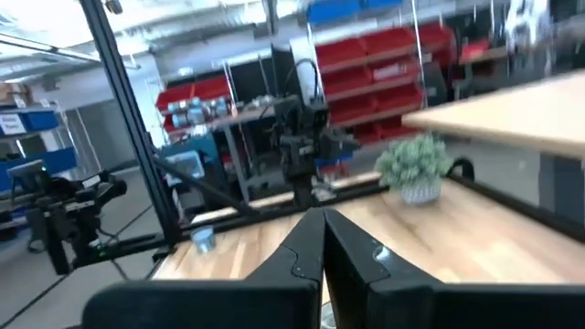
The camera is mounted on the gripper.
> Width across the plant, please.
For the plant, the width is 9.8cm.
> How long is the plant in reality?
In real life, the plant is about 14.3cm long.
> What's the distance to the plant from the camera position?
In camera coordinates, the plant has a depth of 60.4cm.
